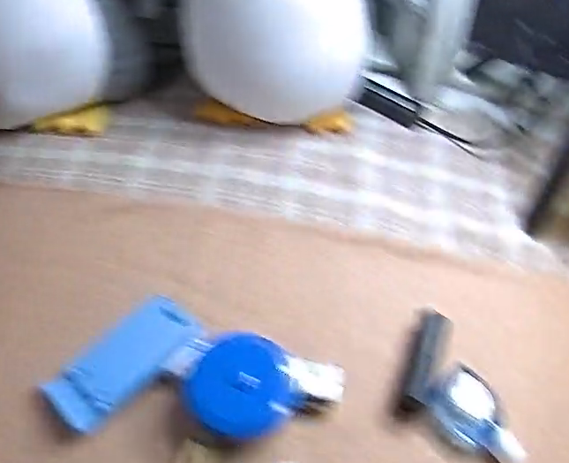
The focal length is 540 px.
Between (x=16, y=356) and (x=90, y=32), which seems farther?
(x=90, y=32)

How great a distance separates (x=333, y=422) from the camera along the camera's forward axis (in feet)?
0.812

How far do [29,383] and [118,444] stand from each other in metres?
0.059

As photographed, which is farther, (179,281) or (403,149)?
(403,149)

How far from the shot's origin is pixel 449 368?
272 millimetres

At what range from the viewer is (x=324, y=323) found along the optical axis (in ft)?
0.924

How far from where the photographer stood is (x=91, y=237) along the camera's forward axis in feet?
1.007

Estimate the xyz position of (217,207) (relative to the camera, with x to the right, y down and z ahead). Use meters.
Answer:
(-0.040, -0.015, 0.327)

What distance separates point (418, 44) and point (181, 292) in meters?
0.264

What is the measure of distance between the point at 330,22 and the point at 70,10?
16.0 cm

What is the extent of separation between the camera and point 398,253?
0.316m

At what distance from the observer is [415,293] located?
300 mm

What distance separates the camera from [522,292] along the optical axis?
0.308 metres

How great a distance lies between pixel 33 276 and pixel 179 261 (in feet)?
0.280

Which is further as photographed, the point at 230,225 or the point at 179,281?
the point at 230,225

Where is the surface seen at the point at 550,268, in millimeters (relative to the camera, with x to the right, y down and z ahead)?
(174, 15, 323)

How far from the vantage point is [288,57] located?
0.325 m
